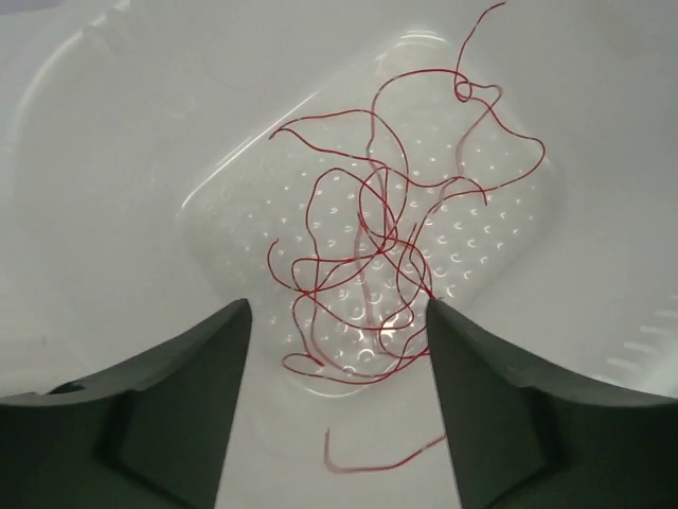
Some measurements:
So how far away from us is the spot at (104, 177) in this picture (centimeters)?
21.4 cm.
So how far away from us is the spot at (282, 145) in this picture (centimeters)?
31.2 cm.
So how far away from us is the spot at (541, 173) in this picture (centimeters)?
33.2 cm.
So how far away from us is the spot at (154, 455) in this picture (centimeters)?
7.7 cm.
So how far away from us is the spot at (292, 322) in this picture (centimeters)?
30.5 cm.
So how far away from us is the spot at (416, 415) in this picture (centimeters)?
31.1 cm.
